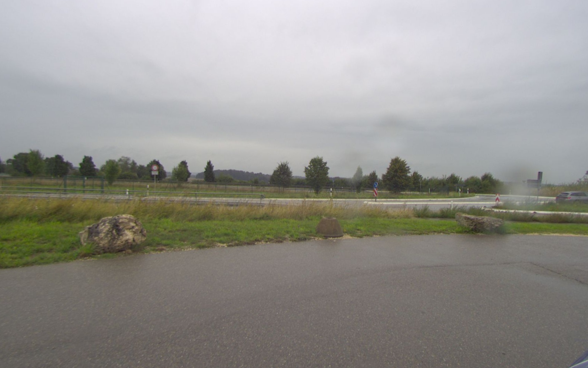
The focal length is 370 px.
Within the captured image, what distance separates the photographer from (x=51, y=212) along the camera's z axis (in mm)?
8047

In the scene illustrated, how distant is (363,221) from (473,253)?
155 inches

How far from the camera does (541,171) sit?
44.1m

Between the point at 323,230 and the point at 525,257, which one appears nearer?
the point at 525,257

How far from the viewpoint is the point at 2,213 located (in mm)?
7347

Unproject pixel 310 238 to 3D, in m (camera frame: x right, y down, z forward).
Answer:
(0.37, 1.22, 8.61)

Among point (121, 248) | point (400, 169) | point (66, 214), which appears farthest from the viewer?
point (400, 169)

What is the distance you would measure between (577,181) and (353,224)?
5892cm

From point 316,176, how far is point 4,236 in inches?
1555

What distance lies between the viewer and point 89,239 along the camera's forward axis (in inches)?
241

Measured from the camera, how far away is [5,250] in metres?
5.64

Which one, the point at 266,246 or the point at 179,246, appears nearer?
the point at 179,246

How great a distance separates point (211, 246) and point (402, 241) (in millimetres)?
4354

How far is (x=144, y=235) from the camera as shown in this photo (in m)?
7.23

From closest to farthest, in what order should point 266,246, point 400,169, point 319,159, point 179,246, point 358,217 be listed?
point 179,246, point 266,246, point 358,217, point 319,159, point 400,169

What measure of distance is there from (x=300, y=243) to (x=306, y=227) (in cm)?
184

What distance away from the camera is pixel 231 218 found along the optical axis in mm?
10338

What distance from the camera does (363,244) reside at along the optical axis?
26.5 feet

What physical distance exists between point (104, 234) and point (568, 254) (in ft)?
29.2

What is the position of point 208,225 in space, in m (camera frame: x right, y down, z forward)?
(-2.07, 0.96, 8.89)

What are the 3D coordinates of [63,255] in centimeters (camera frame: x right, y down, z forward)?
(-366, 109, 569)

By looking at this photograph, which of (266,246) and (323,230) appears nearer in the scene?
(266,246)

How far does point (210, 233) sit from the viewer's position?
8116 millimetres
